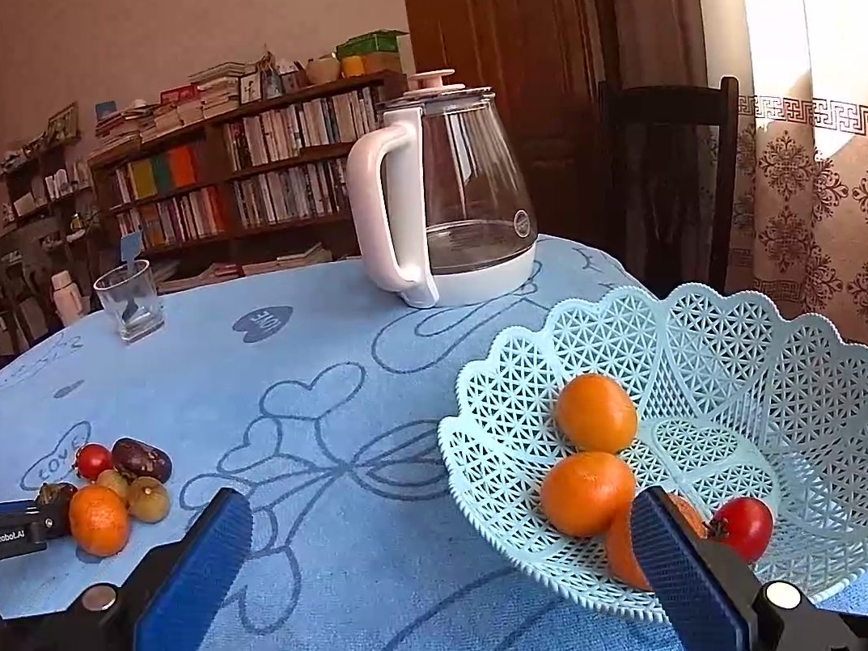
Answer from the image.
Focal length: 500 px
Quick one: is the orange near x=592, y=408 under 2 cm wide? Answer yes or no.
No
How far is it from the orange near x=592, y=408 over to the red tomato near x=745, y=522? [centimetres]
9.3
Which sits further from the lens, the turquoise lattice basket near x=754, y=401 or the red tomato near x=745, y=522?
turquoise lattice basket
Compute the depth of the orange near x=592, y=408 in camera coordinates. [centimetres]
22.9
